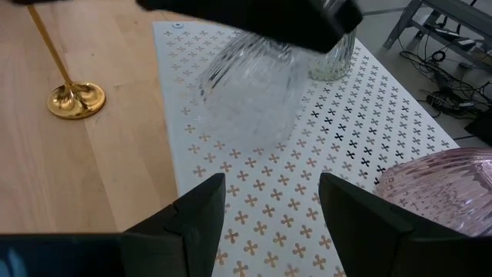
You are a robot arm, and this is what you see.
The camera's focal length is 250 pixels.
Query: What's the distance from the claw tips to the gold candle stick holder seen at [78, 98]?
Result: 331 mm
